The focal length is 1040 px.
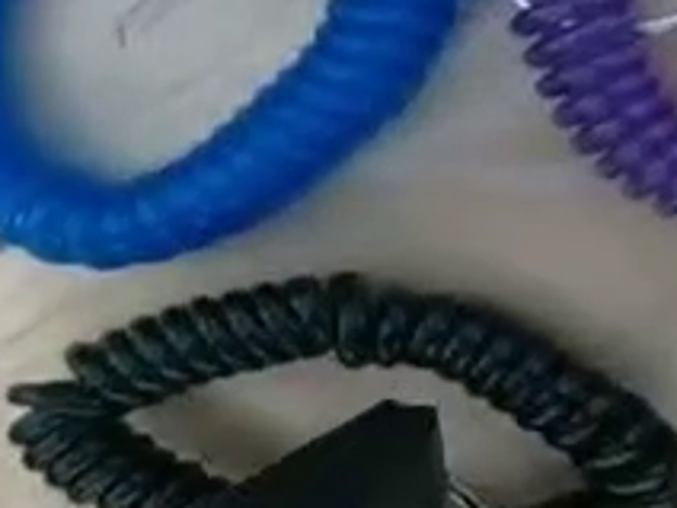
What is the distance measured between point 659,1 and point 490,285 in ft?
0.11

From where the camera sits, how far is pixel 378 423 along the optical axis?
9.5cm

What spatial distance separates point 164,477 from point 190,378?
1.2 centimetres

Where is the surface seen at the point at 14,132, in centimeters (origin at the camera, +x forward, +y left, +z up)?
(11.2, 3.2, 1.2)

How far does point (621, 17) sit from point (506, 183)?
0.02m

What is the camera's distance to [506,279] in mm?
103

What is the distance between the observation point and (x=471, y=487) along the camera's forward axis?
11.1cm

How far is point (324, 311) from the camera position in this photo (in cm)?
10.4

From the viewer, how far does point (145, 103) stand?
110mm

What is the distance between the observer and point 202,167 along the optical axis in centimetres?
10.0

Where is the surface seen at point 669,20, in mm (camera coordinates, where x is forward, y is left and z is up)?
(89, -29, 21)

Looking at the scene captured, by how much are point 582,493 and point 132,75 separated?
6.3 cm

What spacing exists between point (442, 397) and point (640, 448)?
0.071 feet

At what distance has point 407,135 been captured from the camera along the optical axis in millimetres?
101

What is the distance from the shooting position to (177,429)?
0.393 feet

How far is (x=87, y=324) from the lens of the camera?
120 millimetres

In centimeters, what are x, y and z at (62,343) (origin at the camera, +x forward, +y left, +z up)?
(12.2, 3.0, -1.0)

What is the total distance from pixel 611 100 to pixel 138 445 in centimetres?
6.4
